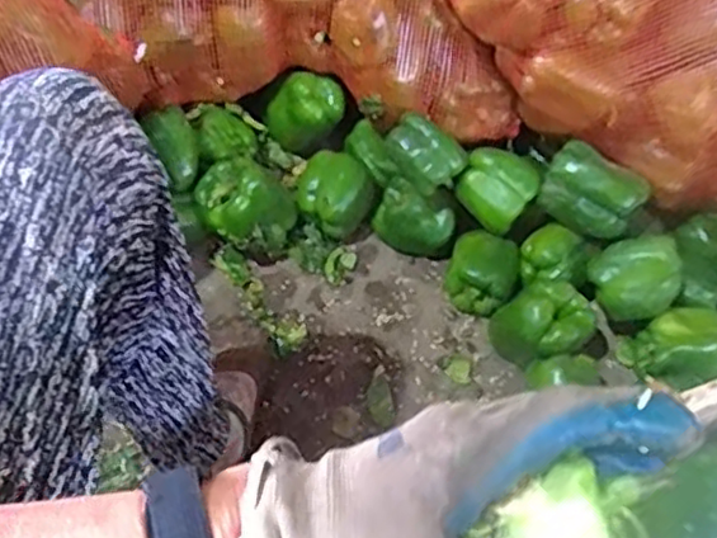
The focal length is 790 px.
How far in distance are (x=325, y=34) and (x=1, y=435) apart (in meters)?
0.63

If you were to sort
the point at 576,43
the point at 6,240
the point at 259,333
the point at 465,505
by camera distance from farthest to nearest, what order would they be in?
1. the point at 259,333
2. the point at 576,43
3. the point at 6,240
4. the point at 465,505

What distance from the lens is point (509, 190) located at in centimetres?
88.0

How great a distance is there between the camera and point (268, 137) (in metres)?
0.99

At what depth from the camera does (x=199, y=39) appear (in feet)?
2.95

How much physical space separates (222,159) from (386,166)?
0.20 m

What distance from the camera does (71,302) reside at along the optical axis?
41.1cm

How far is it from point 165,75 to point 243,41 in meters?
0.10

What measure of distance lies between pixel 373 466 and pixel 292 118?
728 mm

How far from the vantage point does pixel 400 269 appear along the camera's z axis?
951 millimetres

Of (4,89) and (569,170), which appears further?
(569,170)

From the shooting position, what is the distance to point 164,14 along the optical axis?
0.88m

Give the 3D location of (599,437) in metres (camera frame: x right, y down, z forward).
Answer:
(0.086, 0.060, 0.285)

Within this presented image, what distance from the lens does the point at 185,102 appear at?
0.97 metres

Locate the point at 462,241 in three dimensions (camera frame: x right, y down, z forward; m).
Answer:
(0.117, -0.030, 0.906)

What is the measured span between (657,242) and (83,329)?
0.64 metres

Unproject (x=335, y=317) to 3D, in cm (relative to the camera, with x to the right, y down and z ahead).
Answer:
(-2.7, 5.6, 91.0)

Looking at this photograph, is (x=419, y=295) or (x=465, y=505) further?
(x=419, y=295)

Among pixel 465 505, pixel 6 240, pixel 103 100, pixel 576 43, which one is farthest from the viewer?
pixel 576 43

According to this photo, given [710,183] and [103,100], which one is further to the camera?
[710,183]

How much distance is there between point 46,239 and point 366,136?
63.1 cm

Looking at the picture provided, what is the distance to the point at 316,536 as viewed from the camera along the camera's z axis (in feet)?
0.93

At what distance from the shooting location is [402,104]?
0.91 m
